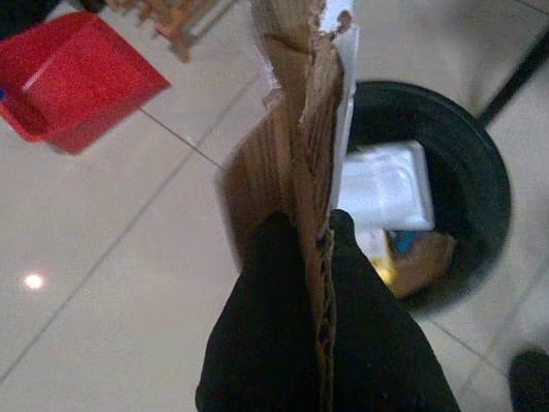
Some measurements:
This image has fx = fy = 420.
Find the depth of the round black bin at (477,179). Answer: 17.6 in.
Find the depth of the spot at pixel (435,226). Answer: 20.0 in.
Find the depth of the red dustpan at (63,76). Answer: 31.1 in.
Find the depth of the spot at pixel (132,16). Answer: 31.9 in.
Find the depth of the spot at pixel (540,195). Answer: 25.0 in.
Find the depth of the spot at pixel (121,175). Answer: 29.2 in.
